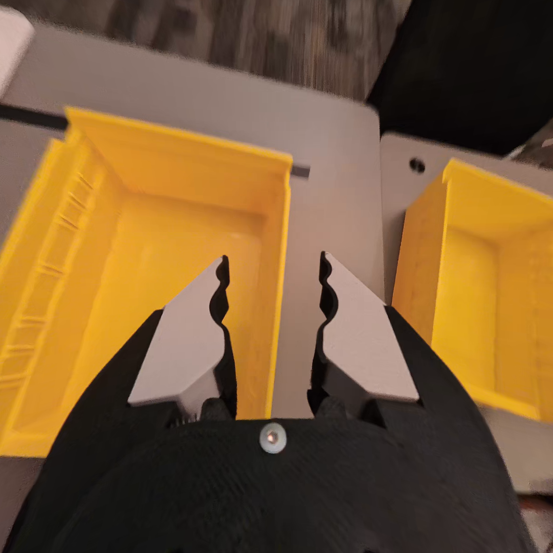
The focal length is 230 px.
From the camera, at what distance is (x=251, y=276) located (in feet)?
1.004

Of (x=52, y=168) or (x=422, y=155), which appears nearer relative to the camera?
(x=52, y=168)

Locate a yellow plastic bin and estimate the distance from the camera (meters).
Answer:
[179,167], 0.261 meters

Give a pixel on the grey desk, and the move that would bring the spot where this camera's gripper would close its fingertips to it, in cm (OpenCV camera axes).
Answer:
(329, 209), offset (8.2, -8.9, 20.1)

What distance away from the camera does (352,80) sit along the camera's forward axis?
1.456 metres

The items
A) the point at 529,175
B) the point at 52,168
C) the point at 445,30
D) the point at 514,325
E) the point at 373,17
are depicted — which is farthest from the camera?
the point at 373,17

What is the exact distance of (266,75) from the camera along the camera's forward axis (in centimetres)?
135.2

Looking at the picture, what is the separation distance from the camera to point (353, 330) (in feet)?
0.268

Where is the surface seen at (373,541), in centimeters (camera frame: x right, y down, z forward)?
(1.6, 4.3, 3.8)

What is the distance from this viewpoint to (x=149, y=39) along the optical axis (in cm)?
128.1

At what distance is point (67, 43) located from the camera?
1.140 ft

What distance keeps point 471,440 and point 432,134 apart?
742 millimetres

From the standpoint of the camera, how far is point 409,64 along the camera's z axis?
0.463 meters

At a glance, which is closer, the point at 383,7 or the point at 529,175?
the point at 529,175

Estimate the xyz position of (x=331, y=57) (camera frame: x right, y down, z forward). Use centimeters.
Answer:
(34.9, -139.4, 147.7)

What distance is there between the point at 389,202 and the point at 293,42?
1.693 m

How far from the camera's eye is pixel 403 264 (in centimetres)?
36.3

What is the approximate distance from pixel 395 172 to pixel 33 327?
0.549 m

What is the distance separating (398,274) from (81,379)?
1.424ft
